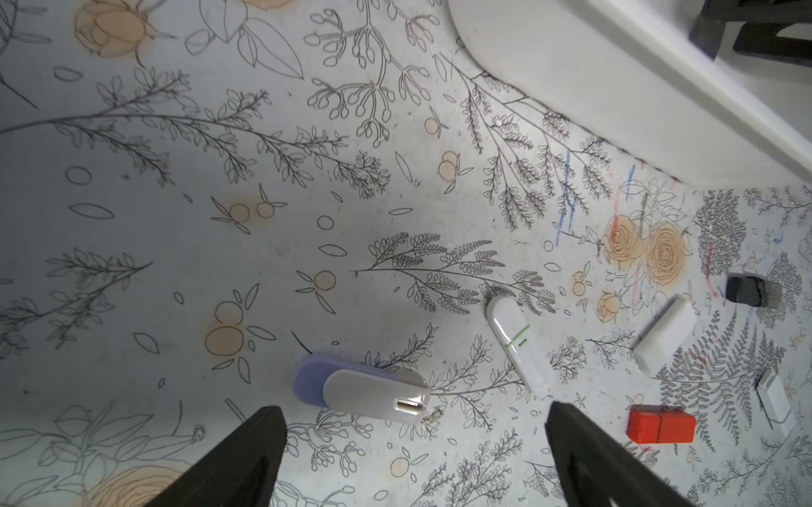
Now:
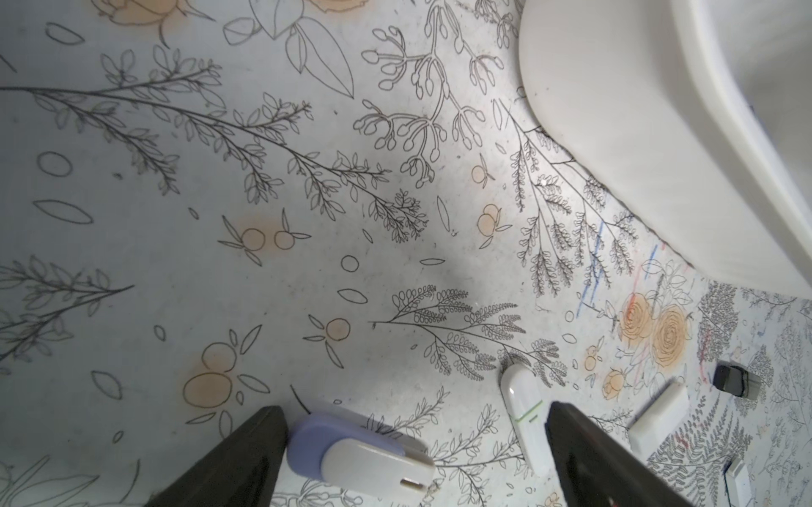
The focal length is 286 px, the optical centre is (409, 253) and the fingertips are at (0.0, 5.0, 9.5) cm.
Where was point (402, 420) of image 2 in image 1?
[397, 355]
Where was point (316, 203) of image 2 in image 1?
[287, 175]
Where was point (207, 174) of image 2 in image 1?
[193, 164]
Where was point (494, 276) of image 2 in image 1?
[463, 217]
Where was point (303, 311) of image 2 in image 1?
[291, 268]
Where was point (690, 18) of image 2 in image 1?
out of view
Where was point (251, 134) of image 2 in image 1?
[222, 125]
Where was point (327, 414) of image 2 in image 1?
[327, 353]
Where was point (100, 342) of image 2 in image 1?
[136, 310]
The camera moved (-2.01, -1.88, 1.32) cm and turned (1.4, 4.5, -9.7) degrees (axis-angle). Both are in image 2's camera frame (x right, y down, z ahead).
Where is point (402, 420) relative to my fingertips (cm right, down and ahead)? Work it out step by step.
Same point in image 1: (397, 355)
Lens distortion: small
Without the rotation = (397, 355) rotated by (-1.4, -4.5, 9.7) degrees = (356, 358)
Disparity in y = 358 - 420 = -62 px
Pixels from centre = 358 - 253 = 105 px
Depth = (focal length · move down - pixels from centre · move ahead) / disparity = (286 · (-1.88) - 105 · 1.32) / (-62) = (-537.68 - 138.6) / (-62) = -676.28 / (-62) = 10.9 cm
Right of the camera ≈ -0.3 cm
Down from the camera ≈ 6.0 cm
From the fingertips = (right, down, depth) - fingertips = (-0.3, 6.0, 10.9) - (0.0, 5.0, 9.5) = (-0.3, 1.0, 1.4) cm
Is that point where the fingertips would close? maybe
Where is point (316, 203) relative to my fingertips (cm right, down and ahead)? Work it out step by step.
Same point in image 1: (287, 175)
Lens distortion: small
Without the rotation = (287, 175) rotated by (-1.4, -4.5, 9.7) degrees = (276, 158)
Disparity in y = 158 - 203 = -45 px
Pixels from centre = 158 - 253 = -95 px
Depth = (focal length · move down - pixels from centre · move ahead) / disparity = (286 · (-1.88) - (-95) · 1.32) / (-45) = (-537.68 - (-125.4)) / (-45) = -412.28 / (-45) = 9.2 cm
Right of the camera = (x - centre x) · depth / focal length = (316 - 409) · 9.2 / 286 = -3.0 cm
Down from the camera = (y - centre y) · depth / focal length = (203 - 253) · 9.2 / 286 = -1.6 cm
From the fingertips = (right, down, depth) - fingertips = (-3.0, -1.6, 9.2) - (0.0, 5.0, 9.5) = (-3.0, -6.6, -0.3) cm
Is that point where the fingertips would close? no
